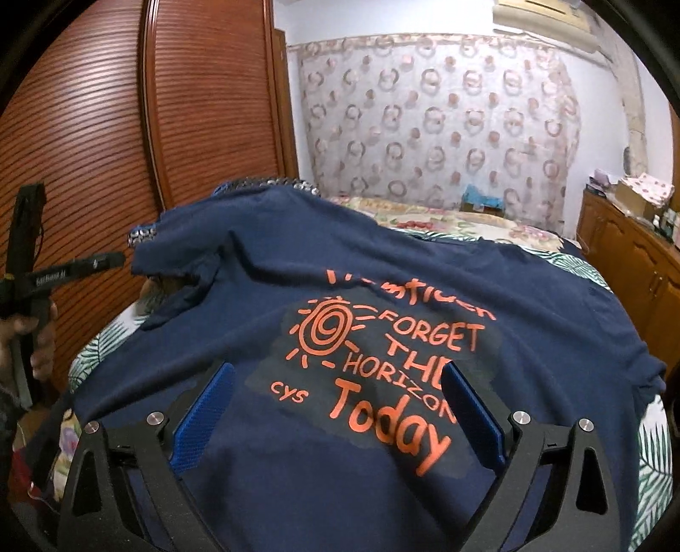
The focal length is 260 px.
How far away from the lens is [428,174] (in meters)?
1.87

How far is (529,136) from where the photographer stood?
1324mm

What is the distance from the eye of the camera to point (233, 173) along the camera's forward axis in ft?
3.34

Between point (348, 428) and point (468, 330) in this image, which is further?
point (468, 330)

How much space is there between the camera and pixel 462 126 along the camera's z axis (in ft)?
5.08

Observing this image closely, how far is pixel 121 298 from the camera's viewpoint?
2.153ft

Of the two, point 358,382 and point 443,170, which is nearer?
point 358,382

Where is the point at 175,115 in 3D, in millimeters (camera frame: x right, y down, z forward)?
(-600, -621, 654)

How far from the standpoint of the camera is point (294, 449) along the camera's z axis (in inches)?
6.46

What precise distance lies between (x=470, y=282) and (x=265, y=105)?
1.28 meters

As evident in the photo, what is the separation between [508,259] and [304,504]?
1.318ft

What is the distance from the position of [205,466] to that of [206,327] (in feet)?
0.59

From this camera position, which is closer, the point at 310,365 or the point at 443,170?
the point at 310,365

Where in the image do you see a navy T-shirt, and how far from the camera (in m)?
(381, 263), 0.366 m

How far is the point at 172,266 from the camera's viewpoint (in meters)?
0.32

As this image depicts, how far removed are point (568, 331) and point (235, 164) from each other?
4.025ft

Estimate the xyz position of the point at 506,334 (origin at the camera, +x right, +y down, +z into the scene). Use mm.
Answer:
(165, 46, 231)

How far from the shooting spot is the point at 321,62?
62.70 inches
